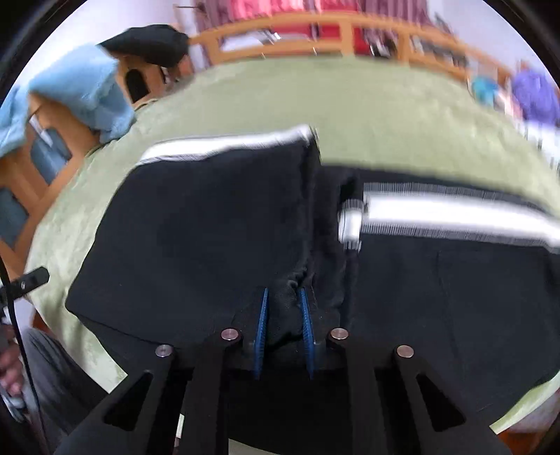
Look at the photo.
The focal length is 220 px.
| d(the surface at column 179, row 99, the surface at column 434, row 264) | 34.6 inches. |
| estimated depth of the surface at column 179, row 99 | 24.0 inches. |
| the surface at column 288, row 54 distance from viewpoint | 30.1 inches. |
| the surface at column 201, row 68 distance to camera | 34.5 inches. |
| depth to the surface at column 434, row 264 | 5.8 inches. |
